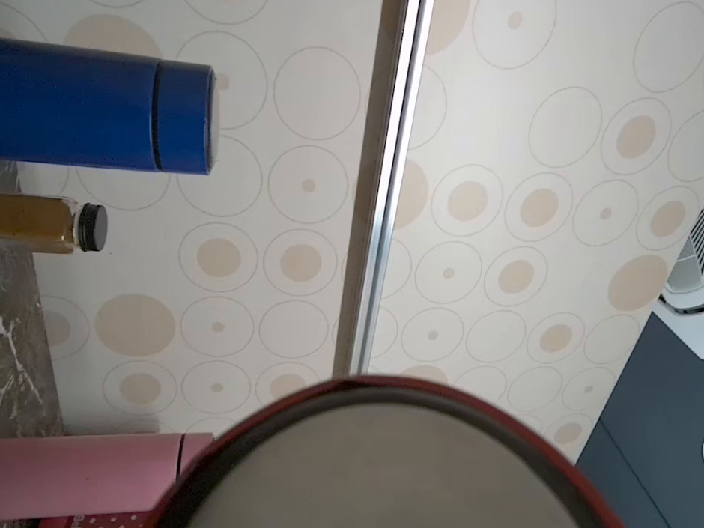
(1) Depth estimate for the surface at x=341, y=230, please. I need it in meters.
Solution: 0.701 m
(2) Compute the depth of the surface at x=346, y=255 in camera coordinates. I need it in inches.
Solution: 28.5 in
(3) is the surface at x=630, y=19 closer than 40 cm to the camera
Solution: No
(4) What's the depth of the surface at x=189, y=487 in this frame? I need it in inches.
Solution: 3.0 in
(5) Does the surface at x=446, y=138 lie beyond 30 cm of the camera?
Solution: Yes
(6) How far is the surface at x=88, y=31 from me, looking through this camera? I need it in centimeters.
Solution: 53.7 cm
